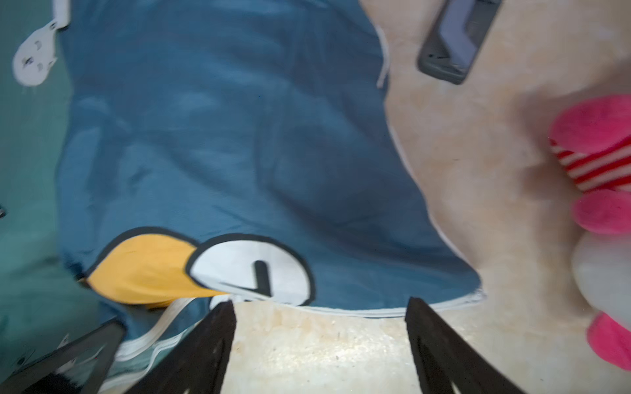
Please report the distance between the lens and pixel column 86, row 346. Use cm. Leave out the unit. 20
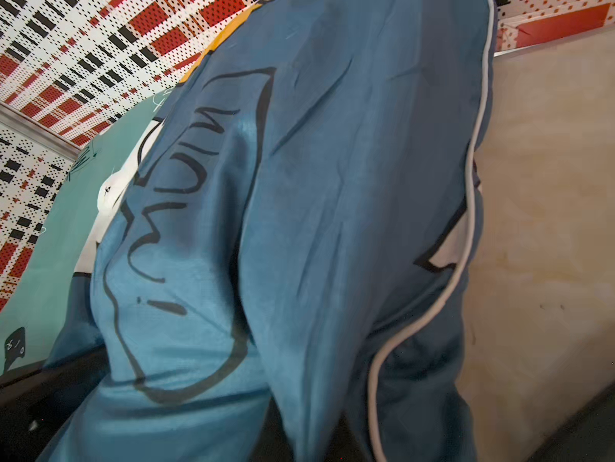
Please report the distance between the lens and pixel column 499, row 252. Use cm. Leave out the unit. 21
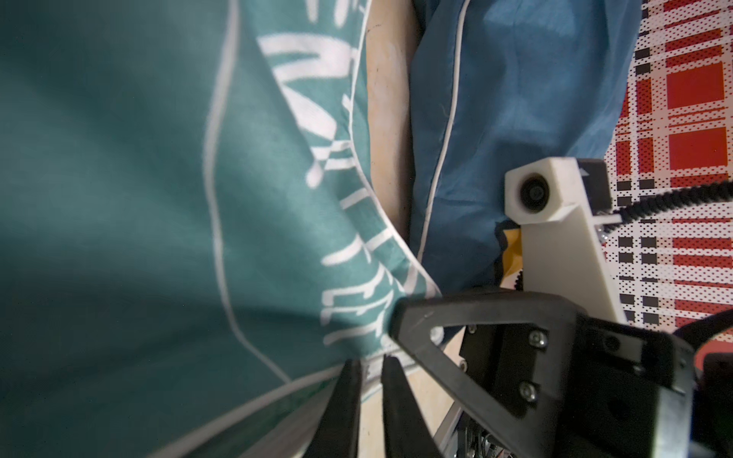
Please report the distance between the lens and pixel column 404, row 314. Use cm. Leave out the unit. 11
